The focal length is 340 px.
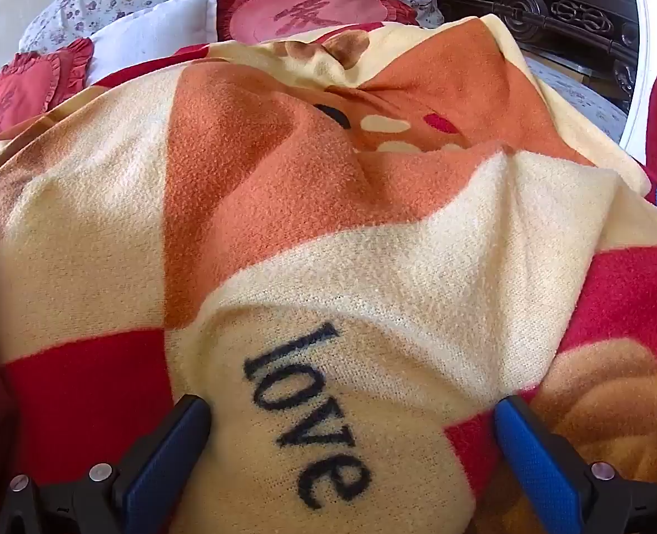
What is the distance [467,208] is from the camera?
0.110m

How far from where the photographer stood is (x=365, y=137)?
0.781ft

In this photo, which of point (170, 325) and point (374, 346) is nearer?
point (374, 346)

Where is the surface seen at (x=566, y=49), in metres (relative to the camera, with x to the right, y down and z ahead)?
(0.570, -0.569, 0.569)

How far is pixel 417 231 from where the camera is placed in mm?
109

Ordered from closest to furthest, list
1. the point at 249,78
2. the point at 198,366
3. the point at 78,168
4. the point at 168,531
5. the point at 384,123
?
the point at 168,531 < the point at 198,366 < the point at 78,168 < the point at 249,78 < the point at 384,123

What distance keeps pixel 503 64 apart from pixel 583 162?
4.24 inches

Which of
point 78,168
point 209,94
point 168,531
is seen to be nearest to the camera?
point 168,531

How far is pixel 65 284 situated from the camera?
4.28 inches

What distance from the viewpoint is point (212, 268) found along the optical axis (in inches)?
4.73

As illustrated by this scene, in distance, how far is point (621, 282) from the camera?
91 millimetres

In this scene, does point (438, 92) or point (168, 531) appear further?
point (438, 92)

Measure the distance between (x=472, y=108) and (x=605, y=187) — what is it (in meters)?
0.172

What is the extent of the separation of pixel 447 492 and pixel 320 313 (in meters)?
0.061

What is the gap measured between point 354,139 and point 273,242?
0.482 ft

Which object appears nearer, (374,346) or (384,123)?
(374,346)

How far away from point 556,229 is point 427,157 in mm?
64

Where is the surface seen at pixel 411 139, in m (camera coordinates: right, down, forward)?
(0.060, -0.096, 0.238)

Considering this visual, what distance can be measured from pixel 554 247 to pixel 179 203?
149 mm

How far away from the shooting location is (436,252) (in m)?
0.103

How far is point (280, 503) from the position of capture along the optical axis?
2.65 inches

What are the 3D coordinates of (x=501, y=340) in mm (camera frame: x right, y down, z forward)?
(52, 22, 93)

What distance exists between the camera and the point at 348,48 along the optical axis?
0.314 m
